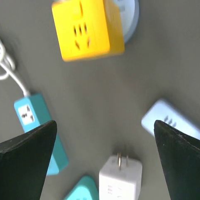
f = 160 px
left or right from the fingertips to the yellow cube at (87, 28): Left.
forward distance from the fingertips along the gripper's axis to the yellow cube at (87, 28): 8.3cm.
